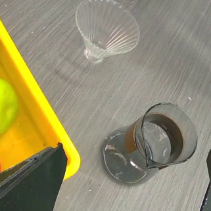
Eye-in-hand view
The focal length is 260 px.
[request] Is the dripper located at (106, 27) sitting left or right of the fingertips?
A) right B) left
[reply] B
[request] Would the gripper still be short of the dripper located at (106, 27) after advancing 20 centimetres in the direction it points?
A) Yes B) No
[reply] A
